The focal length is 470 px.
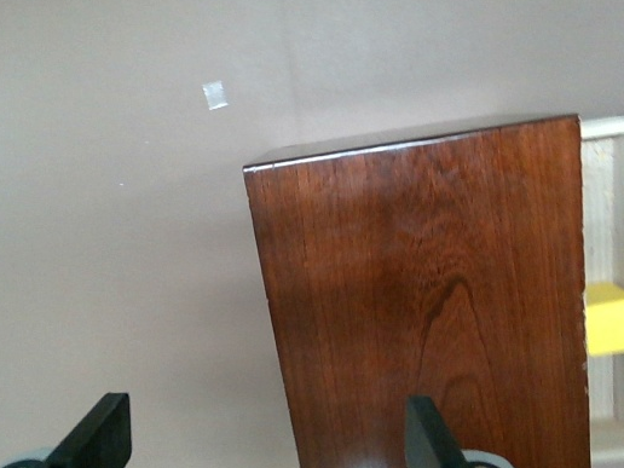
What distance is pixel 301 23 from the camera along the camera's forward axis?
533 mm

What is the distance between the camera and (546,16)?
1.708 feet

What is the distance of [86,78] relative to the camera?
558mm

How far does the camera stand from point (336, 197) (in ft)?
1.210

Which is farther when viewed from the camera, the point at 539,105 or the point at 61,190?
the point at 61,190

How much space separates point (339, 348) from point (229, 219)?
260 millimetres

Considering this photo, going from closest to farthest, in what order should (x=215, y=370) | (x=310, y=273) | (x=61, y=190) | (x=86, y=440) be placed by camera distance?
(x=86, y=440)
(x=310, y=273)
(x=61, y=190)
(x=215, y=370)

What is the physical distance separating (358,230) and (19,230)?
0.487 m

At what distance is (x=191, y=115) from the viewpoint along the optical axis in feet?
1.852

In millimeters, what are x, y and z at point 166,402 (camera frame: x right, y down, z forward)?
(-208, 240, 663)

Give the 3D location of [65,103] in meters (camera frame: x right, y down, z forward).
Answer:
(-0.305, -0.162, 0.567)

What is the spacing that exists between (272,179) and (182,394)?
426 mm

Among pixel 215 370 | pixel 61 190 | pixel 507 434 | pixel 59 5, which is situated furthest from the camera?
pixel 215 370

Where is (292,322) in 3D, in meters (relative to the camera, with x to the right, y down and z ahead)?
(-0.017, 0.074, 0.396)

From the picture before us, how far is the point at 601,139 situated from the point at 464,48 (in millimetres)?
184

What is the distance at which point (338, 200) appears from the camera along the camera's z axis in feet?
1.212

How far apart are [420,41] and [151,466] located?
69.0cm

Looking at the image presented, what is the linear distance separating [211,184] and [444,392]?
14.14 inches

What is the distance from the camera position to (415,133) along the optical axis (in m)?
0.555

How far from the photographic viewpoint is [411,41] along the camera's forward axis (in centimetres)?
53.3

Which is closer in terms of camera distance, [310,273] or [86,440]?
[86,440]

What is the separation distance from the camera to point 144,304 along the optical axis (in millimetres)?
628

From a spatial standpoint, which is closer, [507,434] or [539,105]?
[507,434]
